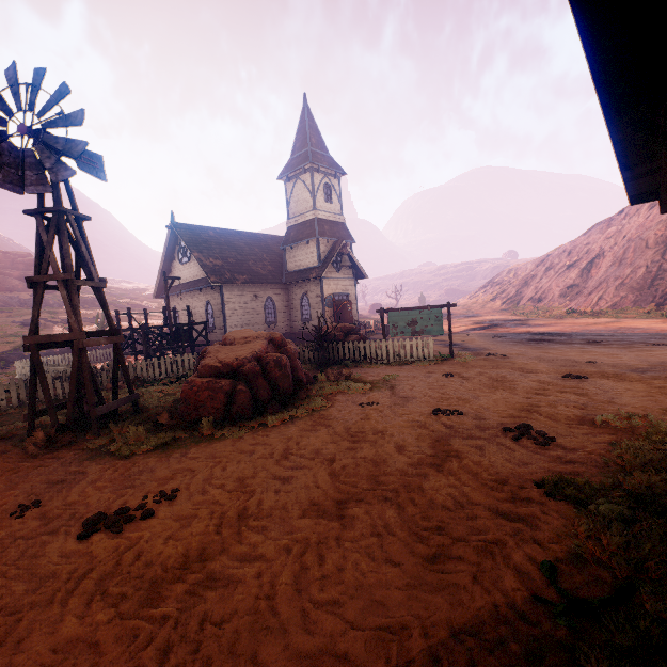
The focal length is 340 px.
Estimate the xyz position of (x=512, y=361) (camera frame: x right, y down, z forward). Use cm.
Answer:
(658, 101, 1248)

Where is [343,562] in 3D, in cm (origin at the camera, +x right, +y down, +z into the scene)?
(9, 221, 329)

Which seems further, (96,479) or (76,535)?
(96,479)

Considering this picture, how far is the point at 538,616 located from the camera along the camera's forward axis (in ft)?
8.39

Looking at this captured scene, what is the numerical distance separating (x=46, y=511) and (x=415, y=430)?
5.90 meters

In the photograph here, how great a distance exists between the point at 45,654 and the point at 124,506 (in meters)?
2.18

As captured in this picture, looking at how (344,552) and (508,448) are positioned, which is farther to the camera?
(508,448)

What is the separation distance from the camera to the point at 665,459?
14.8 ft

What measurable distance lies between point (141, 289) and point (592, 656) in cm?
7968

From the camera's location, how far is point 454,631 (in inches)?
99.5

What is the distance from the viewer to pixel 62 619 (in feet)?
9.67

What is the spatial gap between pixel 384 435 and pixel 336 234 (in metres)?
22.8

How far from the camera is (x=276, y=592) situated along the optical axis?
301 cm

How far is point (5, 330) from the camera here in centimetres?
3056

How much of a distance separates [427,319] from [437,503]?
1143 cm

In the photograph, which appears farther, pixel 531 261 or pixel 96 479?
pixel 531 261

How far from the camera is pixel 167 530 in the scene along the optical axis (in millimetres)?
4060

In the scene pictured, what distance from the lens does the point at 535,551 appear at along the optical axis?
3.21 meters

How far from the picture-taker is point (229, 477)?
532cm

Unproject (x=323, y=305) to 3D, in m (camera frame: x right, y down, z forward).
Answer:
(-0.73, -2.11, 25.81)

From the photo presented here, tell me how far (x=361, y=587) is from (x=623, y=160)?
4.72 m

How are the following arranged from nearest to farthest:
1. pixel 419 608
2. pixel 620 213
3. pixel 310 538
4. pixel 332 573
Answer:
pixel 419 608 → pixel 332 573 → pixel 310 538 → pixel 620 213

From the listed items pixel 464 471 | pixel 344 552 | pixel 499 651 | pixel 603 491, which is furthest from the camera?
pixel 464 471
